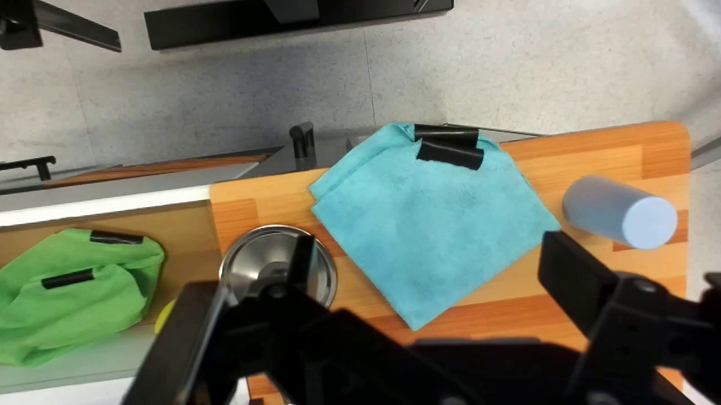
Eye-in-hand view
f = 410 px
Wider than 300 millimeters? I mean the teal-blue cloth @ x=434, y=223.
No
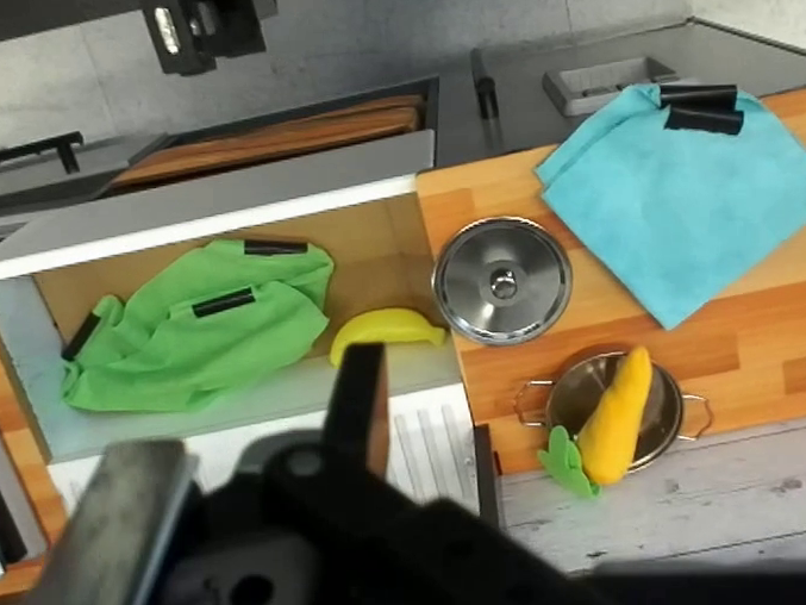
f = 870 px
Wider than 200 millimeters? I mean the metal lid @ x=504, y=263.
No
